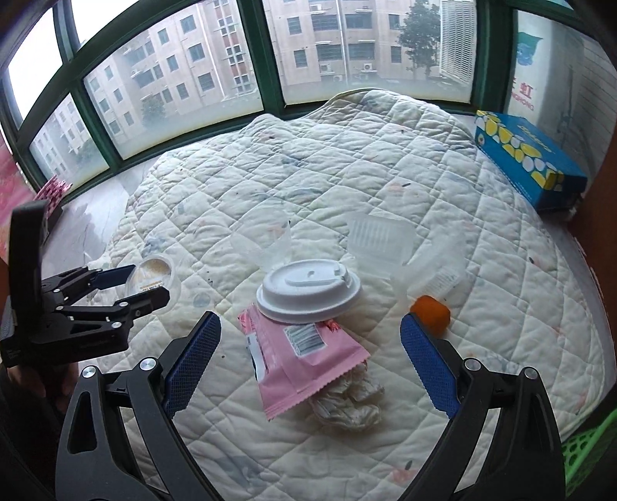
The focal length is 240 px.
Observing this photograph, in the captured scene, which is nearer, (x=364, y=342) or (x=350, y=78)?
(x=364, y=342)

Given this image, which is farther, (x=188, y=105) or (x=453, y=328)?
(x=188, y=105)

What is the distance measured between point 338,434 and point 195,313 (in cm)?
19.5

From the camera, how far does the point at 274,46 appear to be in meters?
0.413

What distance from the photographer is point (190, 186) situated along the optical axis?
15.95 inches

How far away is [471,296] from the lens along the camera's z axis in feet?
0.669

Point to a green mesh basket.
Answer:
[590,451]

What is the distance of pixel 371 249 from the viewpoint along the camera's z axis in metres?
0.178

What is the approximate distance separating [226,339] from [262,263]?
9.7cm

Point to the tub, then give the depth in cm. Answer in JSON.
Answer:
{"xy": [154, 273], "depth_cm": 20.2}

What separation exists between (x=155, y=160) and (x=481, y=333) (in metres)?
0.825

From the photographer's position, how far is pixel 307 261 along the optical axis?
0.747 ft

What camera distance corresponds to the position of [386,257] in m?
0.174

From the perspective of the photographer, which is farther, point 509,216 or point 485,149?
point 485,149

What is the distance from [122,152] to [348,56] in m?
0.791

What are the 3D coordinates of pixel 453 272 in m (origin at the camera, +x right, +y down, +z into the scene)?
(0.154, 0.025, 0.223)

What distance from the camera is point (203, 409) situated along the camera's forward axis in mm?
174

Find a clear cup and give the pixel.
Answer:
(269,239)

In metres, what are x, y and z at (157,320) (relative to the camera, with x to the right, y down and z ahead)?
(-0.189, 0.088, 0.242)

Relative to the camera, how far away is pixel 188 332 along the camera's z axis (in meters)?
0.229

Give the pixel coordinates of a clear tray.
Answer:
(380, 239)

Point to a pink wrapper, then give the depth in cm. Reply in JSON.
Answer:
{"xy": [308, 358], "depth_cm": 14.3}

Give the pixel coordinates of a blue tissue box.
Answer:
[528,158]
